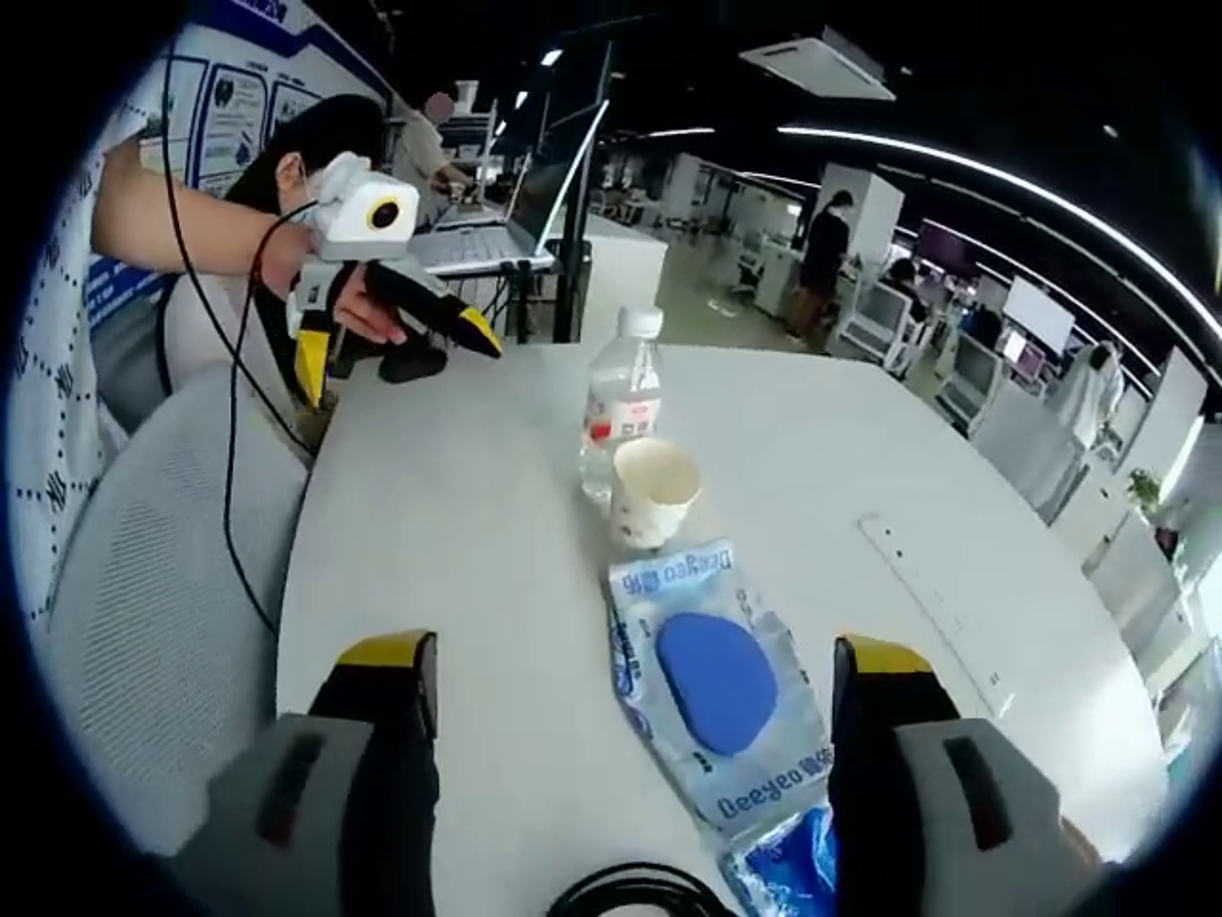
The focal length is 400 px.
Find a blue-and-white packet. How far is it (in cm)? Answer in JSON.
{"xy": [757, 788], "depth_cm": 18.0}
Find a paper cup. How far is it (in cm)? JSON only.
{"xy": [655, 491], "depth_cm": 28.3}
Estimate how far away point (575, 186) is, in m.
0.56
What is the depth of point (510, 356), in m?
0.57
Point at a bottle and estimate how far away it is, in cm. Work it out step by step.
Pixel: (625, 386)
Opposite edges: (588, 402), (658, 411)
Apparent size = √((658 − 588)² + (411 − 402)²) = 71 px
True size ≈ 5.6 cm
Depth = focal length × true size ÷ apparent size = 400 × 5.6 ÷ 71 = 31.5 cm
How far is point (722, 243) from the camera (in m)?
4.35
